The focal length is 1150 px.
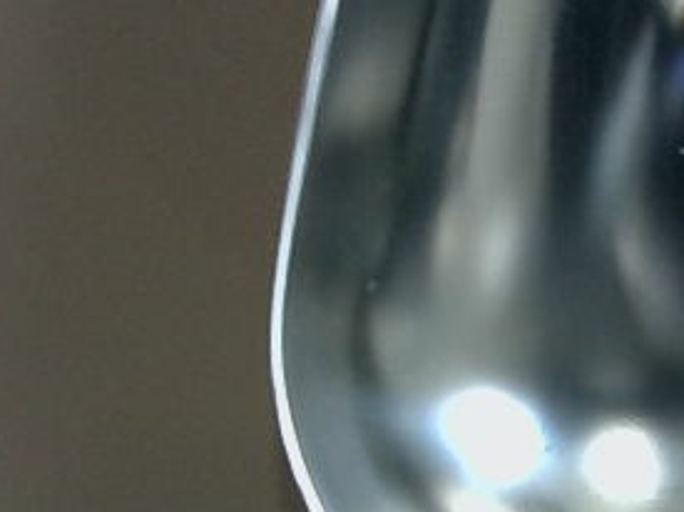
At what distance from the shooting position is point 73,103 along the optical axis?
7.44 inches

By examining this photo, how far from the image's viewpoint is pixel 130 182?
19.0 cm

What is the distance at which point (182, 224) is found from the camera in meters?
0.191

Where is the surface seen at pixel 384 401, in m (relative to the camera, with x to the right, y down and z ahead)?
(0.007, 0.023, 0.182)

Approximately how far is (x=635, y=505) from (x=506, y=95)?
6.6 cm

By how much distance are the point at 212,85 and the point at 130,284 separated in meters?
0.036

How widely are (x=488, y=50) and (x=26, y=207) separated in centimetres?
7.9

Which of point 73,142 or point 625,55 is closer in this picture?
point 625,55

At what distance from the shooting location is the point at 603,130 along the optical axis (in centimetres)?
16.7

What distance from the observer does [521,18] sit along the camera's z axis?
0.166 meters

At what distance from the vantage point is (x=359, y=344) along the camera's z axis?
182 mm

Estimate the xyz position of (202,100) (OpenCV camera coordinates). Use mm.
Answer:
(-21, -24, 186)

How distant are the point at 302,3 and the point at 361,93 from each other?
1.7 cm

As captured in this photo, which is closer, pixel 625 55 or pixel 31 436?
pixel 625 55

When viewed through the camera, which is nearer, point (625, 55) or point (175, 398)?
point (625, 55)

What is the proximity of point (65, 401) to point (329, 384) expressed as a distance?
47 millimetres

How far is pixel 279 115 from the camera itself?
0.184 metres

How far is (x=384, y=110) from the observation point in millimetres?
175

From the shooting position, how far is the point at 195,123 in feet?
0.612

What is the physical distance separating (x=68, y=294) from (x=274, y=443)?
42 mm

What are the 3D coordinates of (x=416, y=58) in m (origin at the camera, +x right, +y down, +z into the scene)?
(0.011, -0.029, 0.172)
